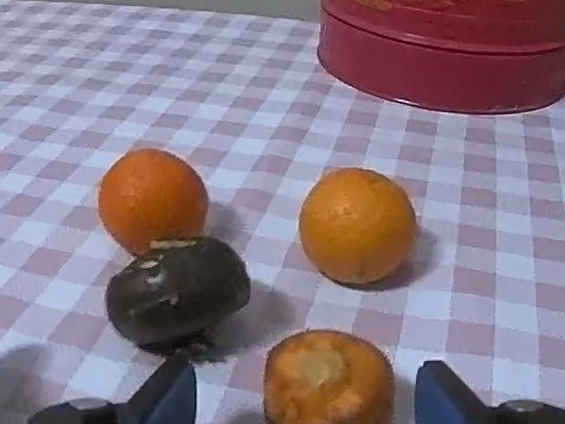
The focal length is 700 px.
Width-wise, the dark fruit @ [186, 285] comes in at 2.7cm.
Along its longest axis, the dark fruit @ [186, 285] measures 4.0cm.
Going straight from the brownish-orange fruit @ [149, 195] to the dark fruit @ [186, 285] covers 5.2cm.
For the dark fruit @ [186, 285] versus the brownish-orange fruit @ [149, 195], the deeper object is the brownish-orange fruit.
